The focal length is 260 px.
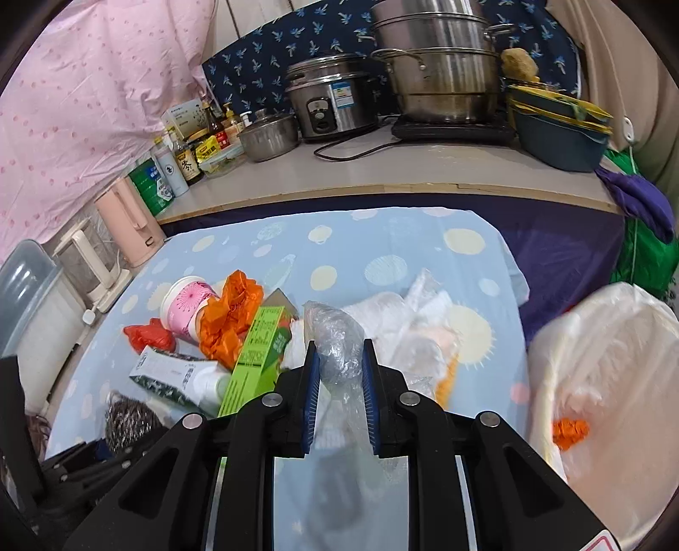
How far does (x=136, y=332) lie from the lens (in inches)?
9.80

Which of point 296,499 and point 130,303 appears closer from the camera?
point 296,499

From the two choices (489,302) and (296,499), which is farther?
(489,302)

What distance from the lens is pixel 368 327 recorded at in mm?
201

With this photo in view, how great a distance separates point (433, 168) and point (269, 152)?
19.89 inches

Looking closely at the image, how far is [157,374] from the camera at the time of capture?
0.195 m

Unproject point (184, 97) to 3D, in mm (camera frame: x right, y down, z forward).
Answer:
(-679, -815, 770)

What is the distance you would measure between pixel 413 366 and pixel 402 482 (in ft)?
0.283

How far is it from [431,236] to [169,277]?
1.436 ft

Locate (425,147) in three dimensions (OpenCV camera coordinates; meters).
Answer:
(0.176, -0.289, 0.479)

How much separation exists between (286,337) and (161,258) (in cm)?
44.1

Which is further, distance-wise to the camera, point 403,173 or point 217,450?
point 403,173

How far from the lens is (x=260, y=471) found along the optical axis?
0.047m

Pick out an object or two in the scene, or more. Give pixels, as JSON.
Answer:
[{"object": "orange scrap", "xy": [571, 430]}, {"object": "crumpled clear plastic bag", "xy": [338, 343]}, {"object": "white bin liner", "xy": [607, 360]}]

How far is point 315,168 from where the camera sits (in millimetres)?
514

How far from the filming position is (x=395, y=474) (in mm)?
147

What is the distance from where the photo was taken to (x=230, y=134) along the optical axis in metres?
0.840

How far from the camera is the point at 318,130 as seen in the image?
631 millimetres
